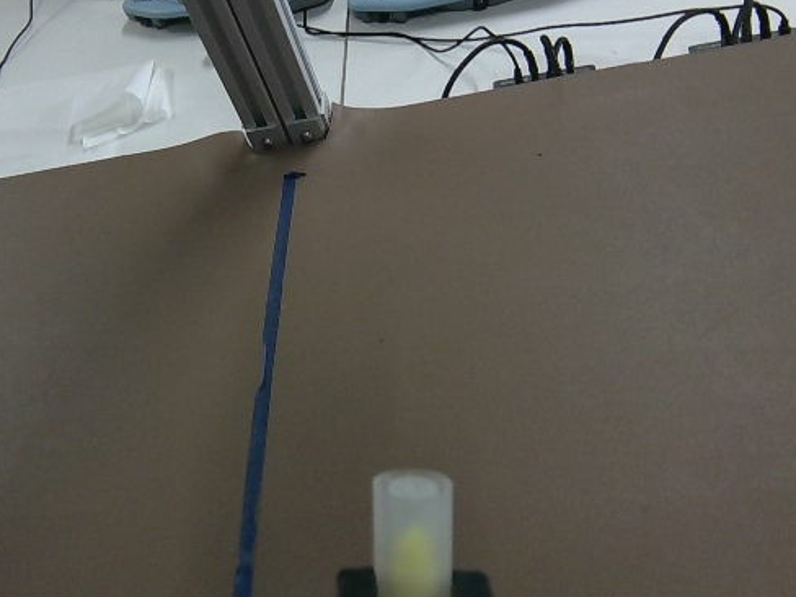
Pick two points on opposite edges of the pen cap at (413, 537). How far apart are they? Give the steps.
True size: about 1.5 cm
Opposite edges: (374, 537), (451, 537)
Size in the image = 451 - 374 = 77 px
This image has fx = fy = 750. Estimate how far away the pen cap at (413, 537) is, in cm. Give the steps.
Depth = focal length * true size / size in the image = 750 * 1.5 / 77 = 14.6 cm
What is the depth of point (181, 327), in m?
0.511
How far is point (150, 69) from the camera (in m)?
0.908
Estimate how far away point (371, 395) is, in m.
0.439
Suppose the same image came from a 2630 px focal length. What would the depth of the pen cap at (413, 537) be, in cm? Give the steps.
Depth = focal length * true size / size in the image = 2630 * 1.5 / 77 = 51.2 cm
